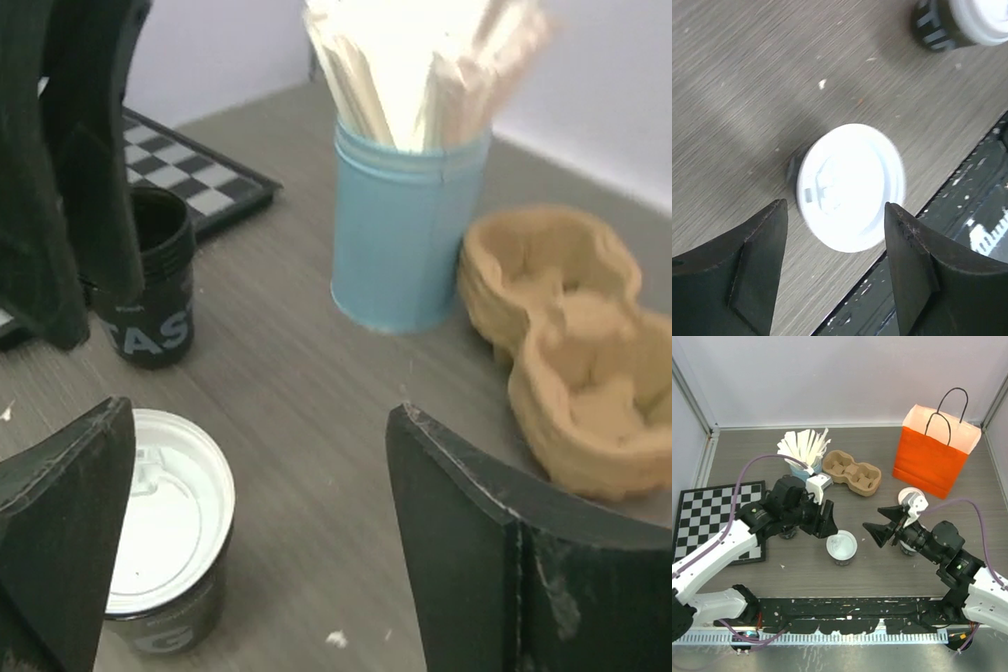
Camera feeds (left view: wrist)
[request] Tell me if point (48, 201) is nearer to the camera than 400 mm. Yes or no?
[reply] Yes
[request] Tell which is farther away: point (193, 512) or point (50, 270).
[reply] point (193, 512)
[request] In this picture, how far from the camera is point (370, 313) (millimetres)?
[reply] 489
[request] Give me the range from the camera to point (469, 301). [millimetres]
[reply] 445
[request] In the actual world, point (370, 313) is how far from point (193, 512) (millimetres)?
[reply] 266
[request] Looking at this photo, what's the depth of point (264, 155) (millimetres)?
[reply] 696
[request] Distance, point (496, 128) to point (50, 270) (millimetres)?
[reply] 692
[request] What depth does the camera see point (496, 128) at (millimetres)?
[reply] 772
